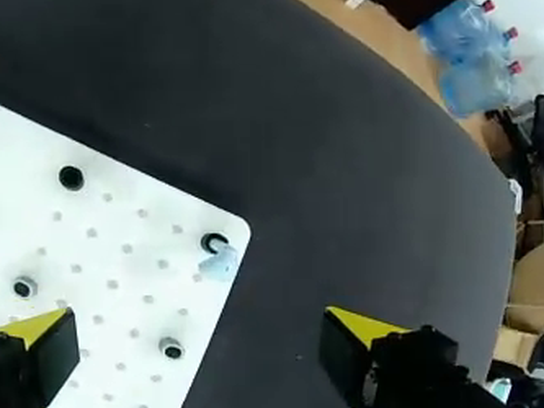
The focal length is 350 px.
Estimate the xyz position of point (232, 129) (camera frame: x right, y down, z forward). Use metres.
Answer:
(-0.023, -0.044, 0.202)

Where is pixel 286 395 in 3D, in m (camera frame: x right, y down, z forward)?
(0.014, 0.122, 0.197)

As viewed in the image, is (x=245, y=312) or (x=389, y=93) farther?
(x=389, y=93)

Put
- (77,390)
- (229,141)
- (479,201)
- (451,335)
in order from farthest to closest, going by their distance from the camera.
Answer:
(479,201) → (451,335) → (229,141) → (77,390)

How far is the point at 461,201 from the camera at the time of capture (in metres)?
0.304

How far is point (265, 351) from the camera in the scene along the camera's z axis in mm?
193

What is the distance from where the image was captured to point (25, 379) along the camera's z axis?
6.1 cm

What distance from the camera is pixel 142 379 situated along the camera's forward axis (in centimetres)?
15.4

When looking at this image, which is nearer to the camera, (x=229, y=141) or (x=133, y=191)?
(x=133, y=191)

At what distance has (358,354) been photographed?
0.095 meters

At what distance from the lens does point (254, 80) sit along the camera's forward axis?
21.3 centimetres

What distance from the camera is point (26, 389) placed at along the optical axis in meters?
0.061

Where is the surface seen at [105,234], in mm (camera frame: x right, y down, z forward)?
(-81, 16, 156)

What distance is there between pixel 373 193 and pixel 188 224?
0.138 metres

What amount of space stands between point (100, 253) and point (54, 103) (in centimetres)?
8.7

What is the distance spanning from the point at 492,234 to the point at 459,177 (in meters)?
0.091

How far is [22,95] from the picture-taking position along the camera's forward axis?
0.483 ft

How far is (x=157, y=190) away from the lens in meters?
0.171

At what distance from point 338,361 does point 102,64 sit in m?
0.191

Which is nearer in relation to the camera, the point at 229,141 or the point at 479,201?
the point at 229,141

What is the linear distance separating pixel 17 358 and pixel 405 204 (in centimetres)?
26.4

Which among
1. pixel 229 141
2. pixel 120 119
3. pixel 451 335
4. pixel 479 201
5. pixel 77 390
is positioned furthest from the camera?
pixel 479 201

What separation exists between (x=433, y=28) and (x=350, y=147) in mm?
1752
